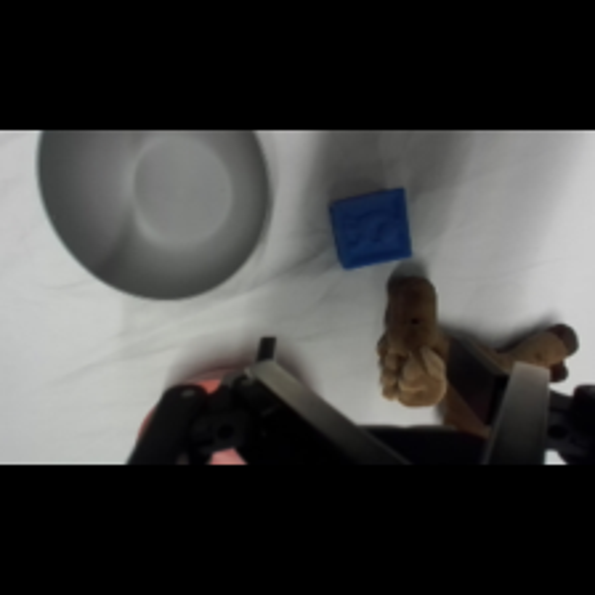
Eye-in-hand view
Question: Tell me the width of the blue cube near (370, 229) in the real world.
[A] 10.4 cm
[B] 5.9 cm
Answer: B

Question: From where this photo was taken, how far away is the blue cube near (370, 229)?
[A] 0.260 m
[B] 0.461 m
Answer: A

